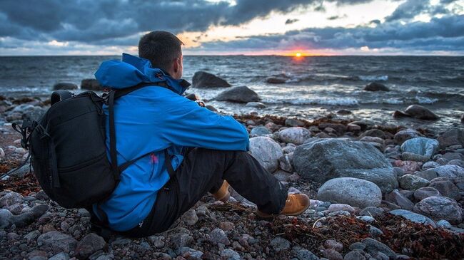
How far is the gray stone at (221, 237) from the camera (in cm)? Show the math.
Endpoints: (209, 240), (229, 240)
Physical span ≈ 18.7 cm
Apparent span = 229 - 209 = 20 px
Focal length ≈ 340 px
Depth = focal length * physical span / apparent span = 340 * 18.7 / 20 = 317.9 cm
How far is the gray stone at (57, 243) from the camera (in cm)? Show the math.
Endpoints: (39, 236), (75, 247)
Physical span ≈ 33.0 cm
Apparent span = sqrt((75 - 39)^2 + (247 - 236)^2) = 38 px
Depth = focal length * physical span / apparent span = 340 * 33.0 / 38 = 295.3 cm
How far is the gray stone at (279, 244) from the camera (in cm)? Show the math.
Endpoints: (269, 244), (290, 244)
Physical span ≈ 19.4 cm
Apparent span = 290 - 269 = 21 px
Depth = focal length * physical span / apparent span = 340 * 19.4 / 21 = 314.1 cm
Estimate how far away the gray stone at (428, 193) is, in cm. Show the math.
Endpoints: (413, 196), (438, 190)
Physical span ≈ 38.3 cm
Apparent span = sqrt((438 - 413)^2 + (196 - 190)^2) = 26 px
Depth = focal length * physical span / apparent span = 340 * 38.3 / 26 = 500.8 cm
